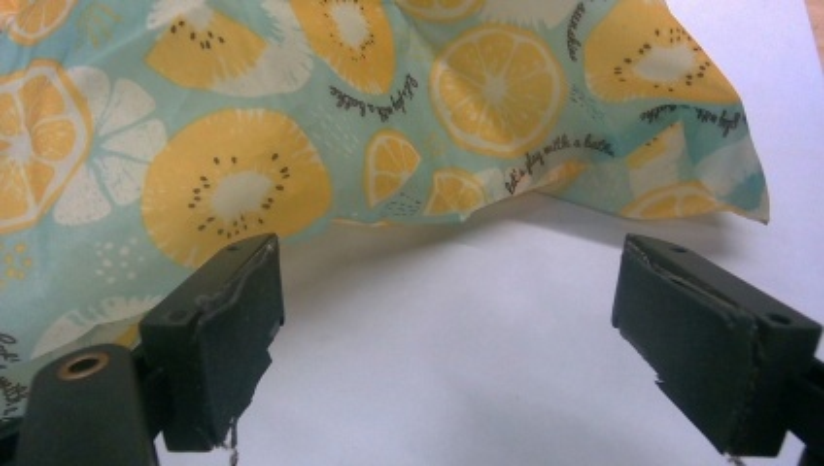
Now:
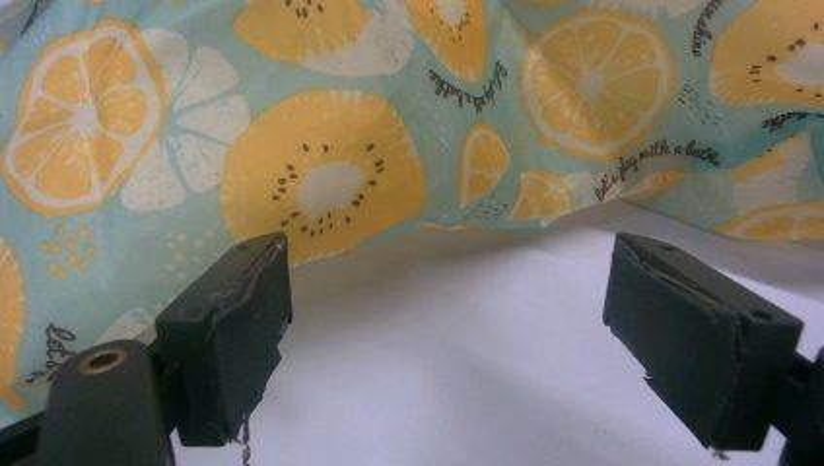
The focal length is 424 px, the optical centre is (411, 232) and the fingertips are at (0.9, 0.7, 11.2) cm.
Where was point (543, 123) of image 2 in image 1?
[453, 126]
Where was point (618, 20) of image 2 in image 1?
[509, 32]
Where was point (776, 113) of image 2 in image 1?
[650, 106]
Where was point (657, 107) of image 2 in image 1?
[555, 107]
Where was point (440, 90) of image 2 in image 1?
[341, 103]
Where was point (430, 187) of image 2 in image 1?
[336, 189]
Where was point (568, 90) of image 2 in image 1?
[474, 96]
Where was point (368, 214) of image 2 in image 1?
[279, 215]
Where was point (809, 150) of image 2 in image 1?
[683, 137]
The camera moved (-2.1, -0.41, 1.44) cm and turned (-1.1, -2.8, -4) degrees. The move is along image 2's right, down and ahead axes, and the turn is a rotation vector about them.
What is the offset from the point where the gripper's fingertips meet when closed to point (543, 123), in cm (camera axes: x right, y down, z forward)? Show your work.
Match in image 1: (453, 126)
Lens distortion: small
Without the rotation = (453, 126) rotated by (1.1, 2.8, 4) degrees = (482, 121)
Disparity in x = 482 - 543 = -61 px
Pixels from centre = 482 - 411 = 71 px
Depth = (focal length * move right - pixels from centre * move ahead) / disparity = (424 * (-2.1) - 71 * 1.44) / (-61) = (-890.4 - 102.24) / (-61) = -992.64 / (-61) = 16.3 cm
Right of the camera = (x - centre x) * depth / focal length = (543 - 411) * 16.3 / 424 = 5.1 cm
Down from the camera = (y - centre y) * depth / focal length = (123 - 232) * 16.3 / 424 = -4.2 cm
From the fingertips = (right, down, depth) - fingertips = (5.1, -4.2, 16.3) - (0.9, 0.7, 11.2) = (4.2, -4.9, 5.1) cm
Between the fingers? no
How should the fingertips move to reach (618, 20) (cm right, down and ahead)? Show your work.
Match in image 1: (509, 32)
Lens distortion: small
Without the rotation = (509, 32) rotated by (1.1, 2.8, 4) degrees = (547, 27)
Disparity in x = 547 - 618 = -71 px
Pixels from centre = 547 - 411 = 136 px
Depth = (focal length * move right - pixels from centre * move ahead) / disparity = (424 * (-2.1) - 136 * 1.44) / (-71) = (-890.4 - 195.84) / (-71) = -1086.24 / (-71) = 15.3 cm
Right of the camera = (x - centre x) * depth / focal length = (618 - 411) * 15.3 / 424 = 7.5 cm
Down from the camera = (y - centre y) * depth / focal length = (20 - 232) * 15.3 / 424 = -7.7 cm
From the fingertips = (right, down, depth) - fingertips = (7.5, -7.7, 15.3) - (0.9, 0.7, 11.2) = (6.6, -8.4, 4.1) cm
Between the fingers? no
